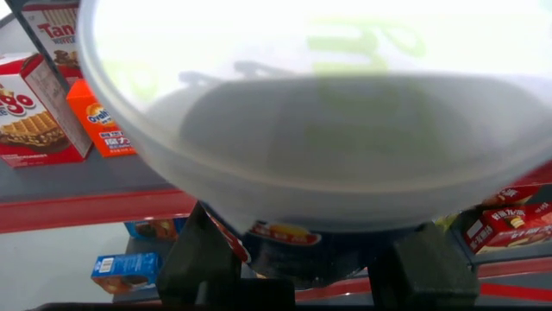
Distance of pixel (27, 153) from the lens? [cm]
Approx. 36 cm
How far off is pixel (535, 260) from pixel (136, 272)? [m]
Approx. 0.95 m
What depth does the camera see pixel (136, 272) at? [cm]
Approx. 60 cm
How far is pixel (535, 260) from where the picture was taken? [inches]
Approx. 28 in
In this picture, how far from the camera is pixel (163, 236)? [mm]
Approx. 727 mm
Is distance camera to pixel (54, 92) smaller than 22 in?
Yes
